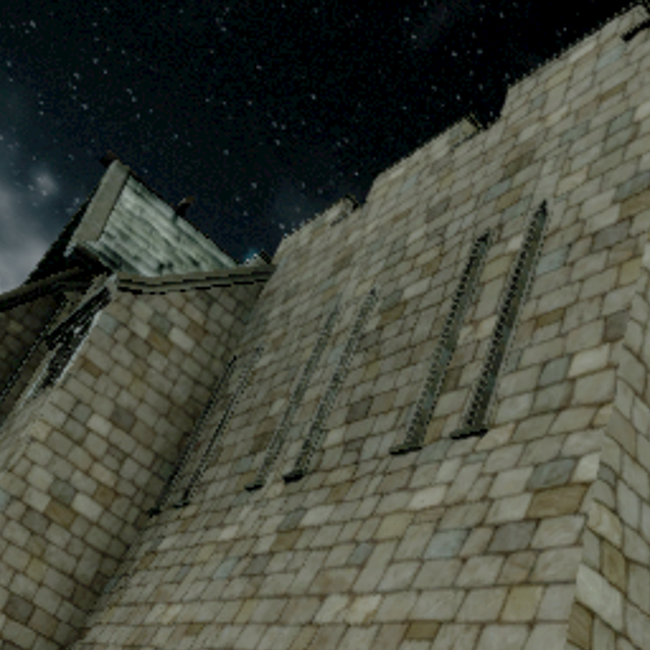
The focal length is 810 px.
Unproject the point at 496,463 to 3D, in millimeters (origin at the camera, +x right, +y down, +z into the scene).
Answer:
(1640, 1386, 7979)

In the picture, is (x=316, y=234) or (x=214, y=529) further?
(x=316, y=234)

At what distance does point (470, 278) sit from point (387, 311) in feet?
5.15

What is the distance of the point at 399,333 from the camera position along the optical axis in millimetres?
11545

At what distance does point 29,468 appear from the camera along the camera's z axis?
1328cm

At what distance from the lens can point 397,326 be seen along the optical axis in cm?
1172

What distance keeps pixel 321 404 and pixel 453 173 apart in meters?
4.50

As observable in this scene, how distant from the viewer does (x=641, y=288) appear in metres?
8.38

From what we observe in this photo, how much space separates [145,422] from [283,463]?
169 inches

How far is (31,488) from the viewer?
13194 mm

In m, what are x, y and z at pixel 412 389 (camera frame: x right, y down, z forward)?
(1.06, 0.86, 10.28)

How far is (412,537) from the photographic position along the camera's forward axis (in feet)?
26.0

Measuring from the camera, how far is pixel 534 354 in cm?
888

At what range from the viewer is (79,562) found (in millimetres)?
13255

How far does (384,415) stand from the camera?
34.1 ft

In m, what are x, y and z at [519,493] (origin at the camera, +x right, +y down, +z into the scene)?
(1.72, 1.55, 7.34)

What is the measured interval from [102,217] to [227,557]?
13.3m

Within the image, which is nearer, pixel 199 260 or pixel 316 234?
pixel 316 234

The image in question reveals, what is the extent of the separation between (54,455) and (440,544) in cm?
843

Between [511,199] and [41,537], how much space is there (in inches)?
356

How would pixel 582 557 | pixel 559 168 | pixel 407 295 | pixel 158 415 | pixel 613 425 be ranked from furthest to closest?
pixel 158 415
pixel 407 295
pixel 559 168
pixel 613 425
pixel 582 557

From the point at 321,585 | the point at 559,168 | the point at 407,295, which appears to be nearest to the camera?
the point at 321,585

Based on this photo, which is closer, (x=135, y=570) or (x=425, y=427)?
(x=425, y=427)
